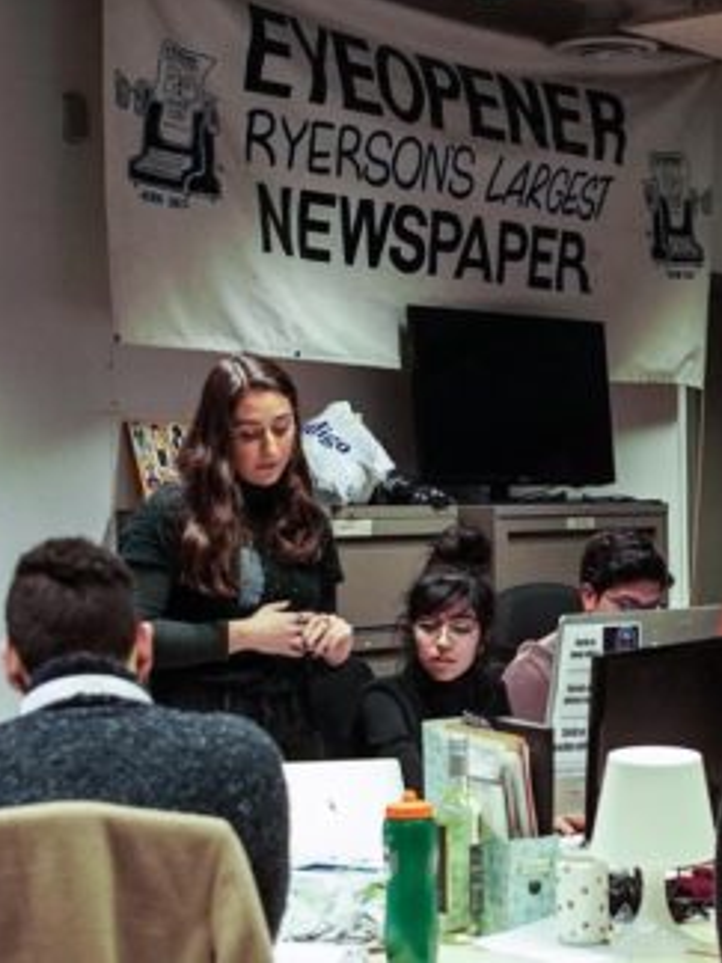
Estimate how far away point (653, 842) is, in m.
2.646
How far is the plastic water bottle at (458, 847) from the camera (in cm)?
276.2
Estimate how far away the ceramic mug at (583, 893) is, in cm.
270.5
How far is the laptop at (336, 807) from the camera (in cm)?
300.6
